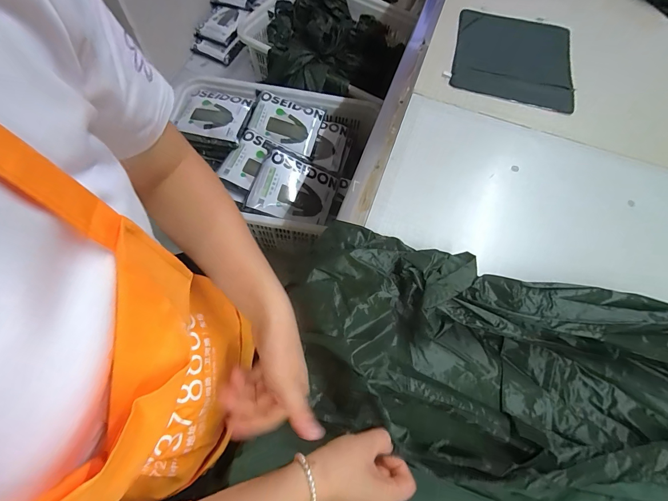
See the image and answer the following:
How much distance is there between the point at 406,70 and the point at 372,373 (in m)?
0.67

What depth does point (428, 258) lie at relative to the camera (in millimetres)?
498

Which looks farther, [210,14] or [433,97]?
[210,14]

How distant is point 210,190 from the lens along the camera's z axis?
0.34 m

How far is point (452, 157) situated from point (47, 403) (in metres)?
0.66

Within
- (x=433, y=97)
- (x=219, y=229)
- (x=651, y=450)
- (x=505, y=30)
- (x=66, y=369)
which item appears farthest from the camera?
(x=505, y=30)

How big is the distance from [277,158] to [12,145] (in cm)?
98.2

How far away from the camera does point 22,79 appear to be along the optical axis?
0.485 feet

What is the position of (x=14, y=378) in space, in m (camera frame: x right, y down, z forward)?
(-0.149, 0.059, 0.154)

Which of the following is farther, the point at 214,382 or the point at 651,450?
the point at 651,450

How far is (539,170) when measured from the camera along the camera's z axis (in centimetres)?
64.3

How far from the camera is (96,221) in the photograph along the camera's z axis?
0.18 m

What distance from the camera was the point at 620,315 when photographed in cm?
44.2

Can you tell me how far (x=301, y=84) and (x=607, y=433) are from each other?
51.17 inches

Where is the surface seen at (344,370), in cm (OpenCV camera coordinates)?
(1.2, 14.9, 41.0)

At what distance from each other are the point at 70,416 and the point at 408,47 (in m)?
0.91

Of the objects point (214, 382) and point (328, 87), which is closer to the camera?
point (214, 382)

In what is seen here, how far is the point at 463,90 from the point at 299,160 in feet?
1.84

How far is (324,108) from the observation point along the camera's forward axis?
129.0cm

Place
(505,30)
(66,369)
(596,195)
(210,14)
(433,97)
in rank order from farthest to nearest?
(210,14)
(505,30)
(433,97)
(596,195)
(66,369)

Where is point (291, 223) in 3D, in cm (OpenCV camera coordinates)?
(-13.4, -8.6, 104.3)

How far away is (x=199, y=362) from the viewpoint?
347 mm

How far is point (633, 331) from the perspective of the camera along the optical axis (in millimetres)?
433
